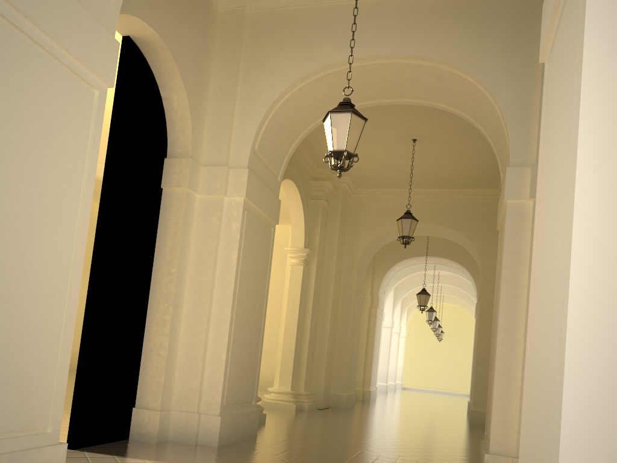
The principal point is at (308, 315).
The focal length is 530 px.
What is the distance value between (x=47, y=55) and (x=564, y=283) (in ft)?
13.3

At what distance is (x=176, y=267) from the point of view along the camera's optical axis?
740cm

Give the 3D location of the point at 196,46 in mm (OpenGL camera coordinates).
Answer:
(-1579, 3806, -7453)

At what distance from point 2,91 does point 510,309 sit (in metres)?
5.61

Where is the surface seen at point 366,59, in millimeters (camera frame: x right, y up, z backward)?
(821, 3620, -7455)

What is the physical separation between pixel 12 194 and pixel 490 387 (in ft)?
19.5

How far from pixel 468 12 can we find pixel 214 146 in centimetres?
392

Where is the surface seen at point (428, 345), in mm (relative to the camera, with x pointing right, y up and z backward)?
(9356, -2335, -41071)

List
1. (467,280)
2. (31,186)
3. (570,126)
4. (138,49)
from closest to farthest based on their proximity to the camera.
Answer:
(570,126)
(31,186)
(138,49)
(467,280)

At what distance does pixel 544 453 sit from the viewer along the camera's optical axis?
8.19 feet

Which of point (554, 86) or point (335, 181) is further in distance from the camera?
point (335, 181)

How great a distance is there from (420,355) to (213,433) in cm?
3530

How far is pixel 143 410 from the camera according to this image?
23.7 ft

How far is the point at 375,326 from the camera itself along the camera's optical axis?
789 inches

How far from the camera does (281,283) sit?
21.3 meters

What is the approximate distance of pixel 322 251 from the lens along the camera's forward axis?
48.8 ft

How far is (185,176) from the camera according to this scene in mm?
7456

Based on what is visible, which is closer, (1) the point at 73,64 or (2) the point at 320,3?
(1) the point at 73,64

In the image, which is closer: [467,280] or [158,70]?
[158,70]

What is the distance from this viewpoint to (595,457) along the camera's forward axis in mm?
2106

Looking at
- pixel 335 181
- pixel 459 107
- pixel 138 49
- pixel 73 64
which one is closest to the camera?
pixel 73 64

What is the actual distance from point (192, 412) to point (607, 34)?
6.45 m

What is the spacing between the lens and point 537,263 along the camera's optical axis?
326 cm
